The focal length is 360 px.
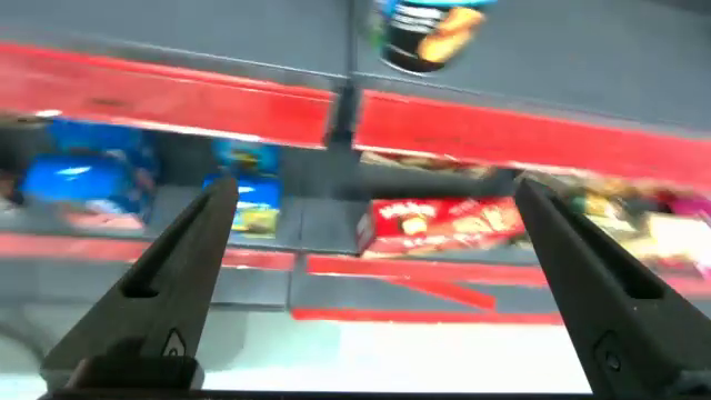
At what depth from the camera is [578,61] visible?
25.7cm

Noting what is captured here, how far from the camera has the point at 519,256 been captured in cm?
63.5

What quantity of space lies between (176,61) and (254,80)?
4.3cm

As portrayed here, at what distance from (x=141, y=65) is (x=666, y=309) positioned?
237 millimetres

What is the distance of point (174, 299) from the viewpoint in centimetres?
7.8

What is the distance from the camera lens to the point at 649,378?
0.222ft

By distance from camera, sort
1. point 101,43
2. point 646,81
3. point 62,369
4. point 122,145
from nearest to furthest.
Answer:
point 62,369, point 101,43, point 646,81, point 122,145

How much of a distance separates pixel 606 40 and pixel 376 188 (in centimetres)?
42.7

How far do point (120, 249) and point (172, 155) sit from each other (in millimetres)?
169

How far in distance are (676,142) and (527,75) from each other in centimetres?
12.6

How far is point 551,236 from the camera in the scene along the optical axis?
101mm

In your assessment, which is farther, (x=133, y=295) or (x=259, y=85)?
(x=259, y=85)

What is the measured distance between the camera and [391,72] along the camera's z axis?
0.720 ft

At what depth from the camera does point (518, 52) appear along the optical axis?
0.25 m

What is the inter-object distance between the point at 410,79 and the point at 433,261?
1.480 ft

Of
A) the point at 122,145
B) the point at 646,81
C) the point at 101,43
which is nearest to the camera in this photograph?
the point at 101,43

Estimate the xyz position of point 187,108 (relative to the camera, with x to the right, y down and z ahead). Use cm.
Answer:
(-9.9, -5.4, 21.4)

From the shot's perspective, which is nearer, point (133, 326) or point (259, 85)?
point (133, 326)

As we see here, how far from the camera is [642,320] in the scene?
7.1 cm

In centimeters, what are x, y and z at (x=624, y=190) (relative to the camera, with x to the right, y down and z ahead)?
(42.0, -1.4, 55.9)

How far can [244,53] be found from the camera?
0.21m

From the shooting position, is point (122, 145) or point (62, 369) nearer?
point (62, 369)

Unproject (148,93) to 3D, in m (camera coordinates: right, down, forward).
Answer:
(-0.117, -0.060, 0.205)
